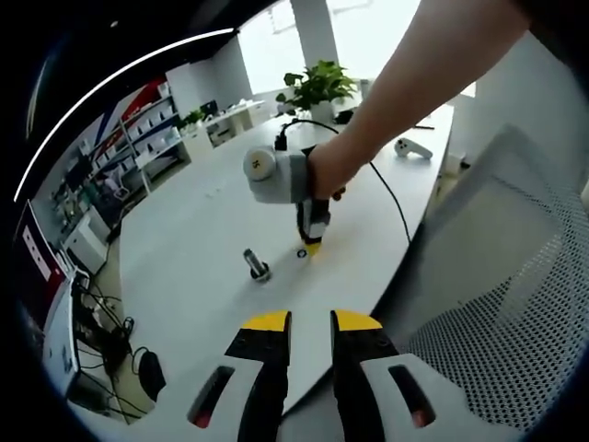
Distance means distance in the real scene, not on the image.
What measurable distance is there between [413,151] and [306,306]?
555 mm

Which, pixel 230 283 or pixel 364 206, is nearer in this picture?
pixel 230 283

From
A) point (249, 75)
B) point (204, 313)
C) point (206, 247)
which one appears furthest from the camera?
point (249, 75)

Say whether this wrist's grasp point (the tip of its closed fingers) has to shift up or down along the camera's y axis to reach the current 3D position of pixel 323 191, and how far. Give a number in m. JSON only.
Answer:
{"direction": "up", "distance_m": 0.091}

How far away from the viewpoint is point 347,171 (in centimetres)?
22.3

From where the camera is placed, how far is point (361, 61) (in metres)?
1.84

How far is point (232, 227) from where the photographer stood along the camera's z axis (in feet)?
1.50

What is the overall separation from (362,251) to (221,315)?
0.28 meters

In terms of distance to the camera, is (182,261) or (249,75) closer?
(182,261)

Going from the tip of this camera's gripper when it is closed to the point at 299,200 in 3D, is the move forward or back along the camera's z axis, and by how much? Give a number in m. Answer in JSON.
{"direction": "forward", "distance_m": 0.123}

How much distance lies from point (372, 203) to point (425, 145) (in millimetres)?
439

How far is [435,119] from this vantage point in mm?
842

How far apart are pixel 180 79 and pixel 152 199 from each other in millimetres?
5372

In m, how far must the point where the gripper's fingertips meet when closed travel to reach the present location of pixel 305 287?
0.19

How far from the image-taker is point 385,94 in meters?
0.15

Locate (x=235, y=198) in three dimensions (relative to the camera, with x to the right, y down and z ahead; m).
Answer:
(-0.214, -0.078, 0.553)

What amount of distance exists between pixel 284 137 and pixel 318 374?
1.027 feet

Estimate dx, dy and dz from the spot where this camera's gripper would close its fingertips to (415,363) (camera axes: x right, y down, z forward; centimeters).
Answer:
(4.4, 0.2, -7.3)

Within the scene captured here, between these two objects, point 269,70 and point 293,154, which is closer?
point 293,154

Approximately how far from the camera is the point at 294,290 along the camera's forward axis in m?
0.31

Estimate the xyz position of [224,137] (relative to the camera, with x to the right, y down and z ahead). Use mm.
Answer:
(-2096, -2203, 4294)

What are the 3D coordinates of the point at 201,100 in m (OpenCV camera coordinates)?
(-2.988, -3.498, 4.105)

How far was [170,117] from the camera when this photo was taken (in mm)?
3763

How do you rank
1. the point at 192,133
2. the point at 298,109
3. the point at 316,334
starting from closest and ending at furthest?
the point at 316,334, the point at 298,109, the point at 192,133

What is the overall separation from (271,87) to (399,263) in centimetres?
427.1

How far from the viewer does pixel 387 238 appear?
0.34 metres

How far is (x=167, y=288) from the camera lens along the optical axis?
35.2cm
